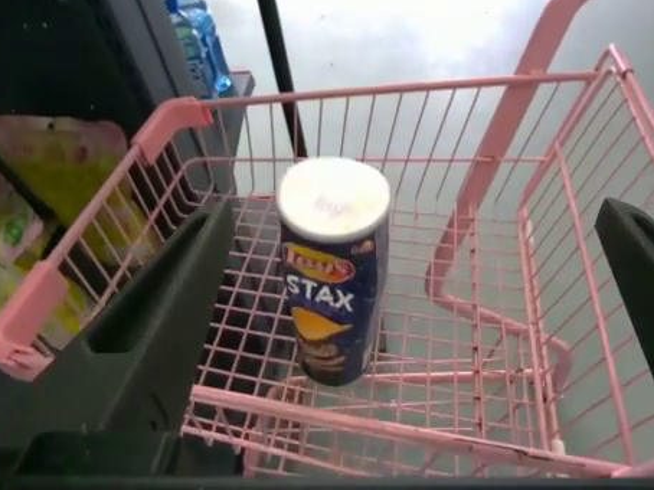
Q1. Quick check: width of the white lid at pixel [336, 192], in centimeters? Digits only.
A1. 5.7

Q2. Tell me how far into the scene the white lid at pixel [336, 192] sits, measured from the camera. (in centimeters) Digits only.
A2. 24.6

